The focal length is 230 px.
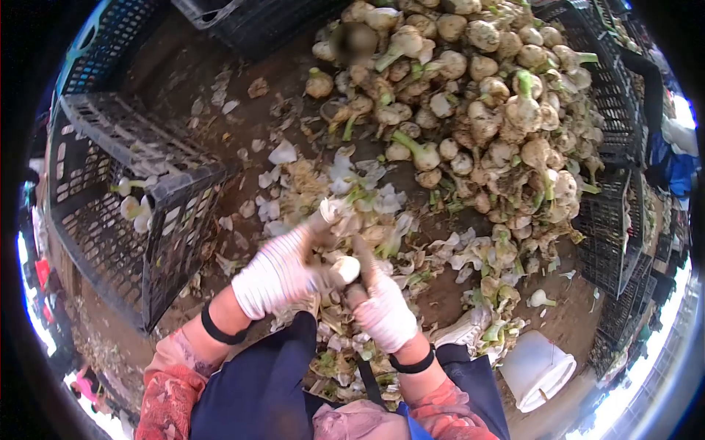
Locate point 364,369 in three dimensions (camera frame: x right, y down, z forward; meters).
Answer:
(0.005, 0.329, 0.440)

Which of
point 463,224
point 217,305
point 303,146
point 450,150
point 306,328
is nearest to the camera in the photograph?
point 217,305

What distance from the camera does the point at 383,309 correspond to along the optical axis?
26.4cm

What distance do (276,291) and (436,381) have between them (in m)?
0.27

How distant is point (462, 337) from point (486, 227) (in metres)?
0.28

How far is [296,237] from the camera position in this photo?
26.4 cm

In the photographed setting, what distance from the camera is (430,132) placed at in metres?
0.42

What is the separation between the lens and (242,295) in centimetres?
22.8

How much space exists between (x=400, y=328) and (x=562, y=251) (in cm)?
69.9

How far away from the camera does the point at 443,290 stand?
539 mm

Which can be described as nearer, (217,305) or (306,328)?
(217,305)

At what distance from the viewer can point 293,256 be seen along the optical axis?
9.84 inches

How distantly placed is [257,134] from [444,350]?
2.223 ft

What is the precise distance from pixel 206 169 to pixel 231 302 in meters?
0.21

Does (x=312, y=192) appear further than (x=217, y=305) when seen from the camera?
Yes

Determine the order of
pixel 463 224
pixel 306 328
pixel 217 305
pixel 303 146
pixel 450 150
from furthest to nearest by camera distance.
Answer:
pixel 463 224
pixel 303 146
pixel 450 150
pixel 306 328
pixel 217 305

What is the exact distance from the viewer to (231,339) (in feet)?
0.80

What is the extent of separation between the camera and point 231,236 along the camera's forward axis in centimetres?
47.1

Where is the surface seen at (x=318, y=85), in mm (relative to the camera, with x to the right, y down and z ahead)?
(-80, -256, 347)

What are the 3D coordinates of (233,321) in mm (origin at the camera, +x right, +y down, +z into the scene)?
(-157, 117, 223)

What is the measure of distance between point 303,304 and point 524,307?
2.212 ft

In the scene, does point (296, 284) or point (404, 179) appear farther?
point (404, 179)

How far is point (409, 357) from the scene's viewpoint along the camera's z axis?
0.878ft
